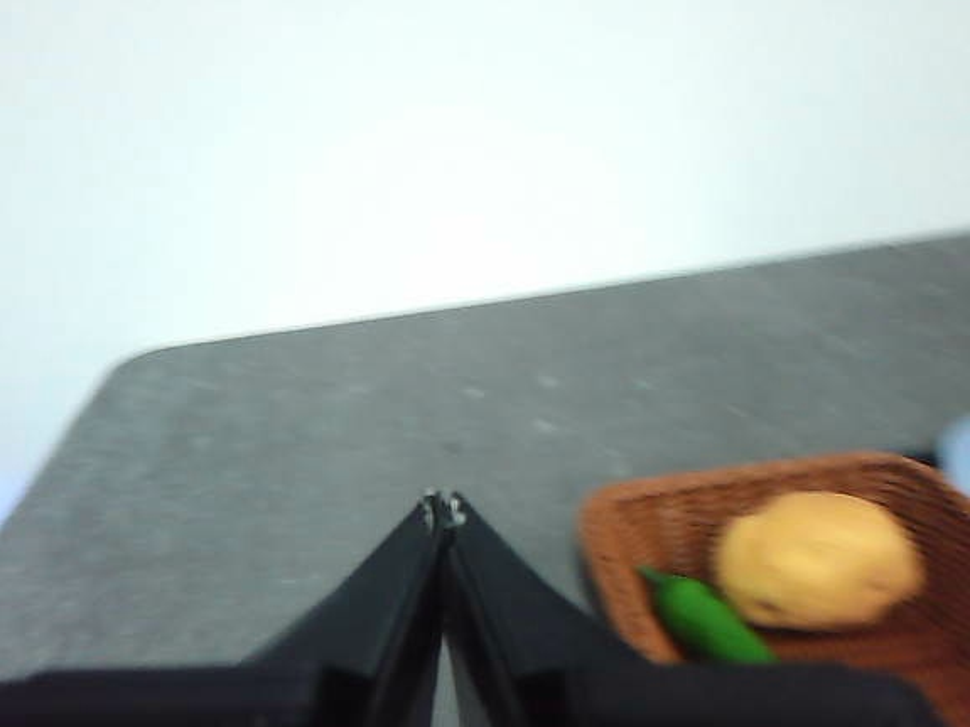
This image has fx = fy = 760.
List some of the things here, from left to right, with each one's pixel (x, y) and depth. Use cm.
green chili pepper: [687, 608]; 36.7 cm
yellow potato: [810, 560]; 35.4 cm

